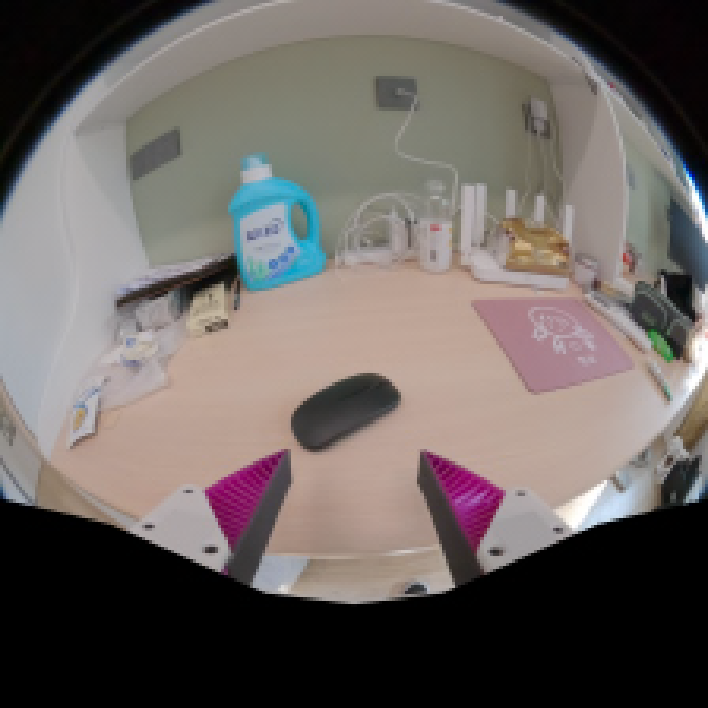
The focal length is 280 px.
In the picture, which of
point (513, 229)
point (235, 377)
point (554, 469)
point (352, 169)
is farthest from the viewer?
point (352, 169)

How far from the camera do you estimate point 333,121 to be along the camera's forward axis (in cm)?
42.7

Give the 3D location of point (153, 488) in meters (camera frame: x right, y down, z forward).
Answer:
(-0.212, 0.142, 0.203)

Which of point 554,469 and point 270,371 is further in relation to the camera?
point 270,371

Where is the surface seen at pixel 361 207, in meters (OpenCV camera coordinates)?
(0.017, -0.324, 0.554)

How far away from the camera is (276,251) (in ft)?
1.604

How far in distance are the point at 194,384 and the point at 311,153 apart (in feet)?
1.661

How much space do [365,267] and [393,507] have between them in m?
0.480

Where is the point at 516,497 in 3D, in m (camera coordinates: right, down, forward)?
(0.070, 0.062, 0.091)

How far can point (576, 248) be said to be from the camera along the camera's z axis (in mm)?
504

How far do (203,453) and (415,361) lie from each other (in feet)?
0.858

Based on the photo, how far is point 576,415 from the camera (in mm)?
227

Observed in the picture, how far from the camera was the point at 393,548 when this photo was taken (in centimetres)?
16.5

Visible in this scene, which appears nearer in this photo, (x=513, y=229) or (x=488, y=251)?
(x=513, y=229)

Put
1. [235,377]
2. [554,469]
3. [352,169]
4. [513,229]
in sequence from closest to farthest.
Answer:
[554,469]
[235,377]
[513,229]
[352,169]

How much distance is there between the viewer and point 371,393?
0.883ft

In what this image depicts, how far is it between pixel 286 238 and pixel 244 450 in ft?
1.291

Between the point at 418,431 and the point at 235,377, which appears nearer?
the point at 418,431

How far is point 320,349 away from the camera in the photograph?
1.187ft

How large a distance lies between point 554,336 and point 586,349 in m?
0.060

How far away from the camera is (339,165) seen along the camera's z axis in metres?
0.495

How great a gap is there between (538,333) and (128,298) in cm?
77.5

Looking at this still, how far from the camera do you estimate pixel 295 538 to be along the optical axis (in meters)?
0.176
